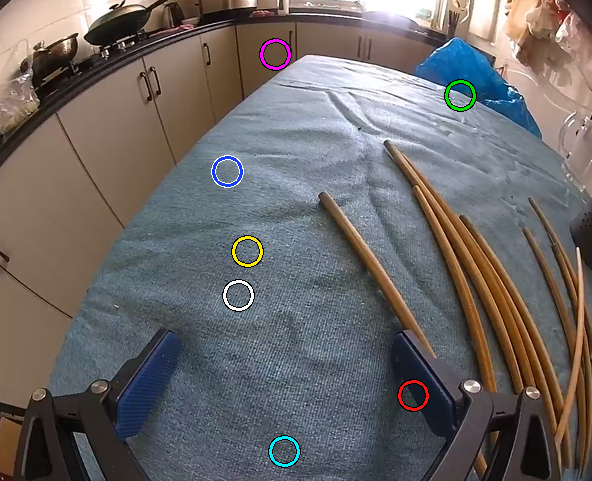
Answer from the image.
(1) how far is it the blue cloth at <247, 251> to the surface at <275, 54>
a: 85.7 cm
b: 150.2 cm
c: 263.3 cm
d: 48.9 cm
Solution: b
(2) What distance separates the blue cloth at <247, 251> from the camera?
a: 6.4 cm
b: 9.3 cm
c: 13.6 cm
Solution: c
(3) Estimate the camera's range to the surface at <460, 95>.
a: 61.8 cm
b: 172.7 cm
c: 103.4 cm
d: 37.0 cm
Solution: d
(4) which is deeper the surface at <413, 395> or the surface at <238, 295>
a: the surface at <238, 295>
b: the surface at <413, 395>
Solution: a
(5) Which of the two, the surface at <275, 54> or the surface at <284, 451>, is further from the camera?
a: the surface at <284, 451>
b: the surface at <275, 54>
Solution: b
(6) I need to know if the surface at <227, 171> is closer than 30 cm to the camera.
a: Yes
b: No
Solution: a
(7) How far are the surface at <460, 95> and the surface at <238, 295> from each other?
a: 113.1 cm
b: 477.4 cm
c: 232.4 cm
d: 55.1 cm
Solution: d
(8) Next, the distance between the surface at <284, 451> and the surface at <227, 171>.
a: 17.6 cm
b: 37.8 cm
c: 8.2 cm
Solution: a
